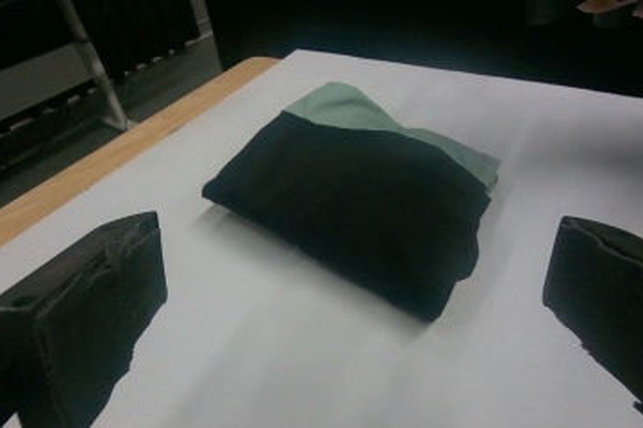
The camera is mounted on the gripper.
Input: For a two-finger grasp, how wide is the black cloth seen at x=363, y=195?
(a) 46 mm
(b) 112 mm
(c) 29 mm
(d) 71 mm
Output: b
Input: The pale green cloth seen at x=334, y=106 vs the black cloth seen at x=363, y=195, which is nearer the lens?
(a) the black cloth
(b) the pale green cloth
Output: a
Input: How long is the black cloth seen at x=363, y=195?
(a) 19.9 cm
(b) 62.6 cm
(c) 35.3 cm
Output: a
